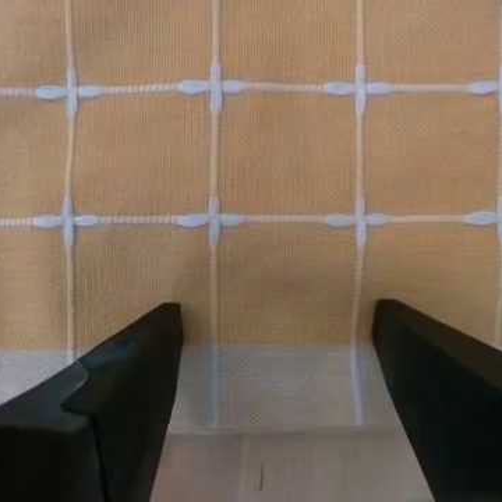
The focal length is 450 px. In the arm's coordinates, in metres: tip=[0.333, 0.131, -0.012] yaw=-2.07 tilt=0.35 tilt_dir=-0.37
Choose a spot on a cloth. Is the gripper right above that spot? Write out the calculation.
Cloth: at (271, 162)
Spot straight below the gripper: (279, 329)
Gap right in the picture ~ -0.003 m
Gap up in the picture ~ 0.039 m
Picture right, in the arm's axes = (cos(yaw), sin(yaw)) = (cos(-2.07), sin(-2.07)) = (-0.479, -0.878)
Picture up, in the arm's axes = (-sin(yaw), cos(yaw)) = (0.878, -0.479)
Move = gap right * picture right + gap up * picture up = -0.003 * (-0.479, -0.878) + 0.039 * (0.878, -0.479) = (0.036, -0.016) m
Goal = tip + move = (0.333, 0.131) + (0.036, -0.016) = (0.369, 0.115) m
Distance to move = sqrt(0.036**2 + (-0.016)**2) = 0.039 m
Lined up (within 0.02 m)? 0.039 >= 0.02, so no
